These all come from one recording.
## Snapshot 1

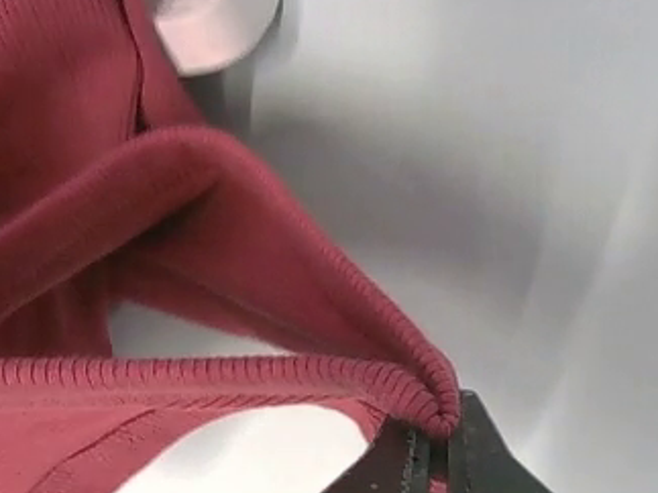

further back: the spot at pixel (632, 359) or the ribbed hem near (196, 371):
the spot at pixel (632, 359)
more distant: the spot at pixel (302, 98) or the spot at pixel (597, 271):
the spot at pixel (302, 98)
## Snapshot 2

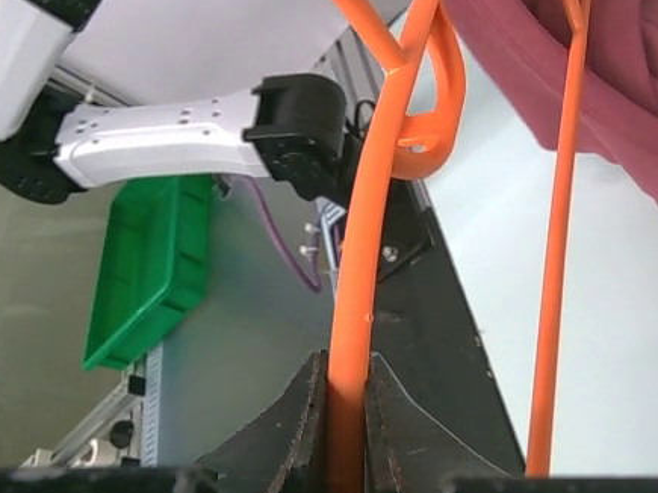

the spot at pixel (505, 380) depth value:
395 mm
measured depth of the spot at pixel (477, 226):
476 mm
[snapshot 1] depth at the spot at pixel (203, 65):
200 mm
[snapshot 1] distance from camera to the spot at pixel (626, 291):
176 mm
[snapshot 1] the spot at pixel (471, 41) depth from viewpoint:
188 mm
